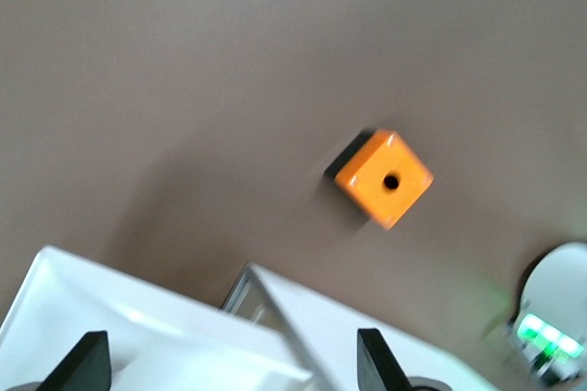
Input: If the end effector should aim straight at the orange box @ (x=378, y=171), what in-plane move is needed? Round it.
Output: right: 5 inches, up: 2 inches
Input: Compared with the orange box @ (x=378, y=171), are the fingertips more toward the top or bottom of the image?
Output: bottom
